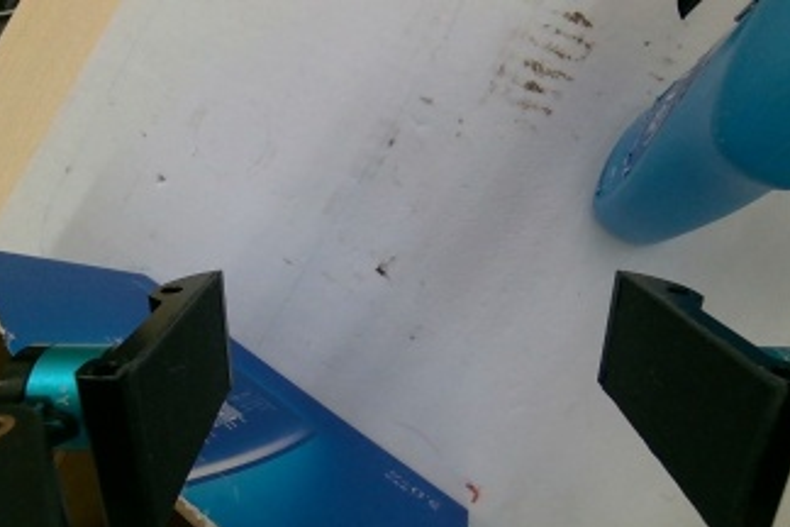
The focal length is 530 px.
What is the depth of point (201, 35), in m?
0.34
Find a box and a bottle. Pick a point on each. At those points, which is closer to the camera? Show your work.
Box: at (323, 516), depth ~ 19.5 cm
Bottle: at (771, 120), depth ~ 13.7 cm
Depths: 13.7 < 19.5
Answer: bottle
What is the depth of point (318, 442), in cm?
25.6
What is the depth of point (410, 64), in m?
0.31
